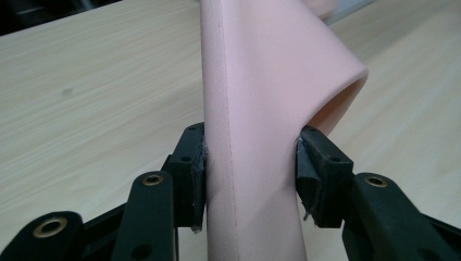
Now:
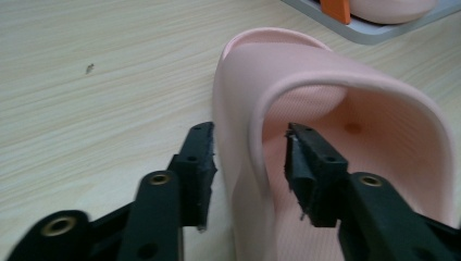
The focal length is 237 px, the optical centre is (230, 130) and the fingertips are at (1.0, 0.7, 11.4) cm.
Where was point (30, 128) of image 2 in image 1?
[24, 145]
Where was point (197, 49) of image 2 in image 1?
[150, 66]
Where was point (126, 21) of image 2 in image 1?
[90, 50]
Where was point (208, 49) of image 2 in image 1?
[158, 65]
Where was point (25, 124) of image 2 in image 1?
[19, 142]
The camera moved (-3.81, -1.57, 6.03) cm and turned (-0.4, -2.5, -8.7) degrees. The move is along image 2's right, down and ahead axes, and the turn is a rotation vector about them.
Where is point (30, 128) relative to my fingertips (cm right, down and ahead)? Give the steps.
In image 1: (24, 145)
Lens distortion: small, but the shift is too small to rely on once the turn is undone
Depth ≈ 17.2 cm
Right of the camera ≈ -14.7 cm
Down from the camera ≈ -0.1 cm
From the fingertips = (right, down, depth) − fingertips = (-14.7, -0.1, 17.2) − (1.0, 0.7, 11.4) = (-15.7, -0.8, 5.8) cm
If I closed now, would that point be between the fingertips? no
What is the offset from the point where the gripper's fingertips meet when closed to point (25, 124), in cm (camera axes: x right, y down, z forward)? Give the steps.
In image 1: (19, 142)
Lens distortion: small
Without the rotation = (19, 142) rotated by (0.4, 2.5, 8.7) degrees = (38, 110)
Parallax in y = 110 − 124 = -14 px
Pixels from centre = 110 − 130 = -20 px
Depth = (focal length × move down − pixels from centre × move ahead) / parallax = (237 × (-1.57) − (-20) × 6.03) / (-14) = (-372.09 − (-120.6)) / (-14) = -251.49 / (-14) = 18.0 cm
Right of the camera ≈ -15.8 cm
Down from the camera ≈ -0.5 cm
From the fingertips = (right, down, depth) − fingertips = (-15.8, -0.5, 18.0) − (1.0, 0.7, 11.4) = (-16.8, -1.2, 6.6) cm
If I closed now, would that point be between the fingertips? no
